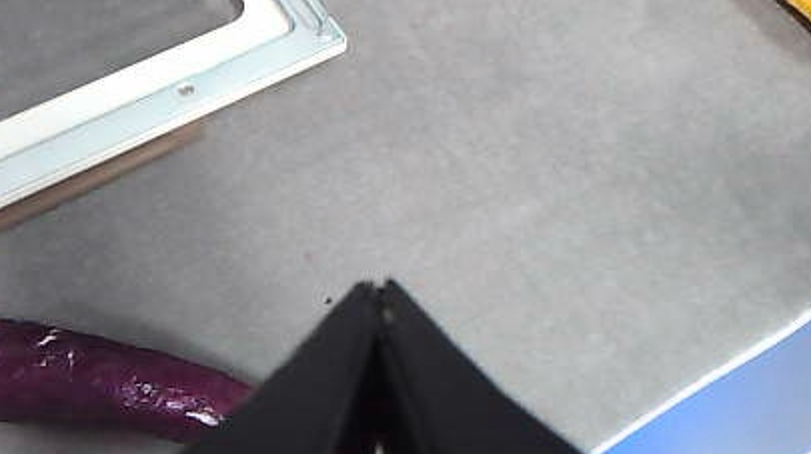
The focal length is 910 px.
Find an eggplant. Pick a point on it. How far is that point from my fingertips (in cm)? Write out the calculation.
Where the fingertips would meet: pixel (382, 345), depth ≈ 12.3 cm
Eggplant: pixel (83, 377), depth ≈ 38.8 cm
Forward = object depth − fingertip depth = 38.8 − 12.3 = 26.5 cm
Right of the fingertips ≈ -12.5 cm
Down from the fingertips ≈ 7.7 cm
Distance = √(forward² + right² + down²) = √(26.5² + (-12.5)² + 7.7²) = 30.3 cm
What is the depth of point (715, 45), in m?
0.55
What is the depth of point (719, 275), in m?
0.48
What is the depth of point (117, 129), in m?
0.43
